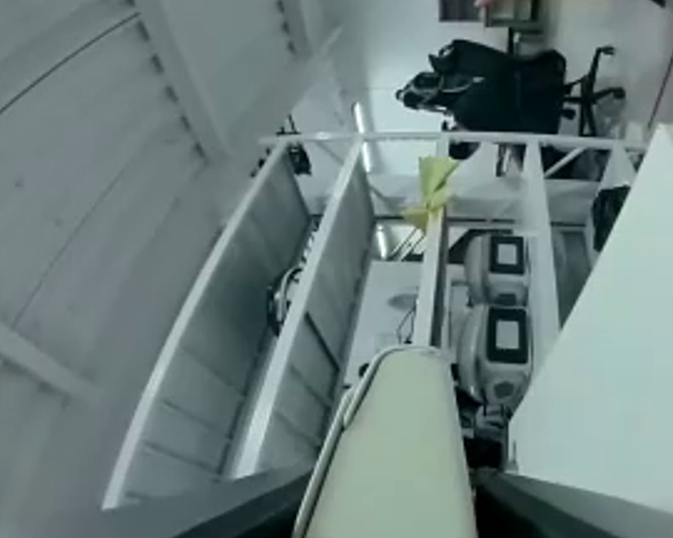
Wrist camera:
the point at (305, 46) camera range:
13.2 feet
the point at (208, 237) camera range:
9.5 feet
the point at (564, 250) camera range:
6.0 feet
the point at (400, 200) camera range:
6.9 feet
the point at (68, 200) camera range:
6.1 feet
